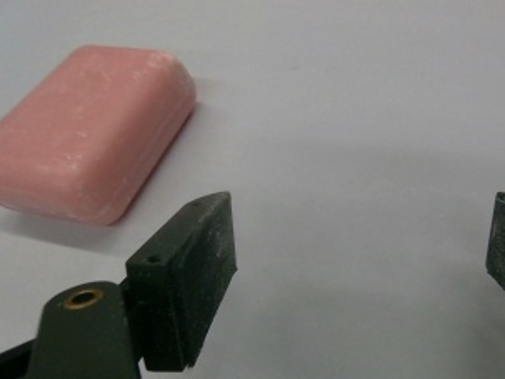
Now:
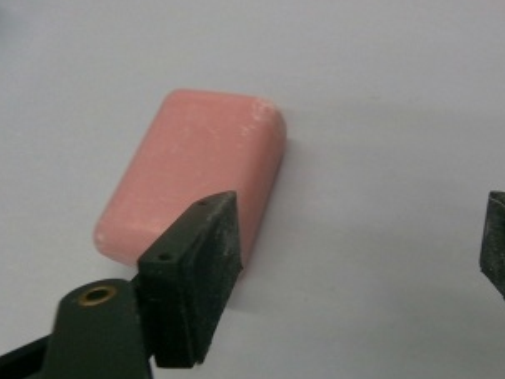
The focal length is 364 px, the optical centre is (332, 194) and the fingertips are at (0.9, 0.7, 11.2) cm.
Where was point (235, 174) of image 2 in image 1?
[119, 110]
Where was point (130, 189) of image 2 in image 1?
[11, 123]
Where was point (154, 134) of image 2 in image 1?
[50, 78]
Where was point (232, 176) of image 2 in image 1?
[114, 112]
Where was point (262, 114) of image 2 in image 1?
[158, 62]
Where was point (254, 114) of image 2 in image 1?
[150, 61]
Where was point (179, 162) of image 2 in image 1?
[65, 101]
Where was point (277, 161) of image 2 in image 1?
[182, 117]
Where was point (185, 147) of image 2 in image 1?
[75, 88]
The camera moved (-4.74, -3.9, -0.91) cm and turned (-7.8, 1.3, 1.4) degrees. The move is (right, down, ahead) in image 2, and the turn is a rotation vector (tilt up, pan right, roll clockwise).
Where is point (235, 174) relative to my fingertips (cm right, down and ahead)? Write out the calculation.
Same point in image 1: (119, 110)
Lens distortion: small
With the camera's turn undone = (119, 110) rotated by (7.8, -1.3, -1.4) degrees = (96, 60)
Shift in x = 96 − 235 = -139 px
Pixels from centre = 96 − 332 = -236 px
Depth = (focal length × move right − pixels from centre × move ahead) / shift = (364 × (-4.74) − (-236) × (-0.91)) / (-139) = (-1725.36 − 214.76) / (-139) = -1940.12 / (-139) = 14.0 cm
Right of the camera = (x − centre x) × depth / focal length = (235 − 332) × 14.0 / 364 = -3.7 cm
Down from the camera = (y − centre y) × depth / focal length = (174 − 194) × 14.0 / 364 = -0.8 cm
Offset = (right, down, depth) − fingertips = (-3.7, -0.8, 14.0) − (0.9, 0.7, 11.2) = (-4.6, -1.5, 2.8) cm
Would closing now pinch that exact spot? no
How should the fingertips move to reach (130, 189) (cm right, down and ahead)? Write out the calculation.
Same point in image 1: (11, 123)
Lens distortion: small
With the camera's turn undone = (11, 123) rotated by (7.8, -1.3, -1.4) degrees = (-18, 76)
Shift in x = -18 − 130 = -148 px
Pixels from centre = -18 − 332 = -350 px
Depth = (focal length × move right − pixels from centre × move ahead) / shift = (364 × (-4.74) − (-350) × (-0.91)) / (-148) = (-1725.36 − 318.5) / (-148) = -2043.86 / (-148) = 13.8 cm
Right of the camera = (x − centre x) × depth / focal length = (130 − 332) × 13.8 / 364 = -7.7 cm
Down from the camera = (y − centre y) × depth / focal length = (189 − 194) × 13.8 / 364 = -0.2 cm
Offset = (right, down, depth) − fingertips = (-7.7, -0.2, 13.8) − (0.9, 0.7, 11.2) = (-8.6, -0.9, 2.6) cm
Would closing now pinch that exact spot? no
